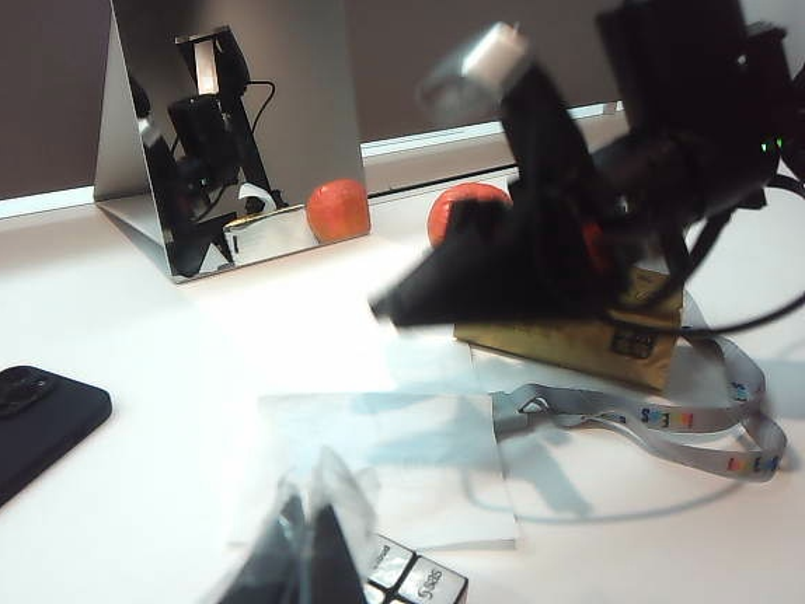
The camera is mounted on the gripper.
Looking through the camera, the tissue near x=384, y=464 is about 12.9 inches away.
The gripper is lined up with the puzzle cube near x=406, y=580 once it moves 0.8 inches to the right and 4.3 inches down.
The lanyard near x=665, y=419 lies roughly 12.4 inches from the fingertips.
With respect to the fingers, the tissue near x=384, y=464 is located on the right.
